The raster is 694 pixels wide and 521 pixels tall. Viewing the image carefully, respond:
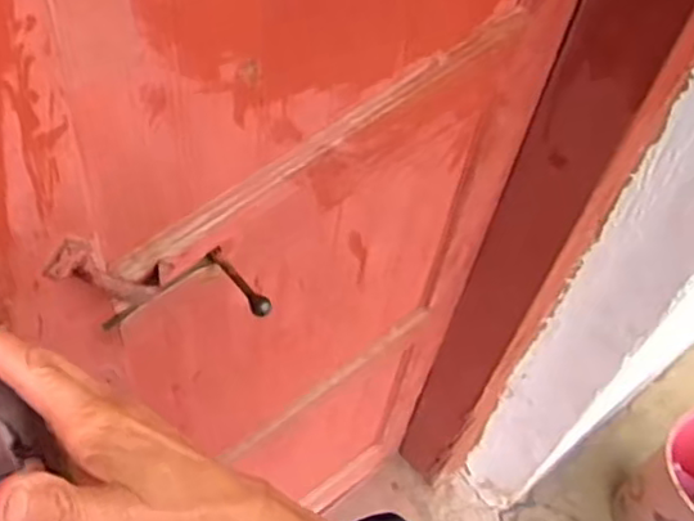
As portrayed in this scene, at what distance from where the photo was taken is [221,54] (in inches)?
20.03

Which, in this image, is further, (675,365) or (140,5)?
(675,365)

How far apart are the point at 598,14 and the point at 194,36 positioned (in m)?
0.47

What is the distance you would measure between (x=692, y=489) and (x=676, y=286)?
31.95 inches

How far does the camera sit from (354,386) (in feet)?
3.91

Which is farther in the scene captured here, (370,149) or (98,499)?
(370,149)

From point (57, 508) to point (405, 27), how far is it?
483mm

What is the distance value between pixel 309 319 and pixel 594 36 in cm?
39.4

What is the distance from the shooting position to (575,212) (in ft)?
3.29

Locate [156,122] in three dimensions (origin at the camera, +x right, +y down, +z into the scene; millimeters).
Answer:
(-125, -88, 502)

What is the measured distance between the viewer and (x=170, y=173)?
21.50 inches

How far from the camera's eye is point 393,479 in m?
1.61

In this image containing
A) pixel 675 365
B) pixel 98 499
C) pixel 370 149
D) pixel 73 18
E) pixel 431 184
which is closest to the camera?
pixel 98 499

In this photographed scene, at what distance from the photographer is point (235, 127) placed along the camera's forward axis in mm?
567

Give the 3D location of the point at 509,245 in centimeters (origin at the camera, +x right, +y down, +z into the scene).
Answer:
(20.7, -1.6, 109.9)

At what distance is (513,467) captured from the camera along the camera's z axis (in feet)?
4.95

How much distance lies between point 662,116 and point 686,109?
0.02m

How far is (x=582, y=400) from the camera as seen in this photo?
1.26 metres

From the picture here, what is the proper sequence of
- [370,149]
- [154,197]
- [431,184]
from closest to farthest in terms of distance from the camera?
1. [154,197]
2. [370,149]
3. [431,184]

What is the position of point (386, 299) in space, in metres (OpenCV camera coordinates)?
(0.044, 0.052, 1.024)

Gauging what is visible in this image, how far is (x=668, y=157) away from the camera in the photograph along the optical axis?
36.25 inches

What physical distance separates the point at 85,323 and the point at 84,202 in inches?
5.03
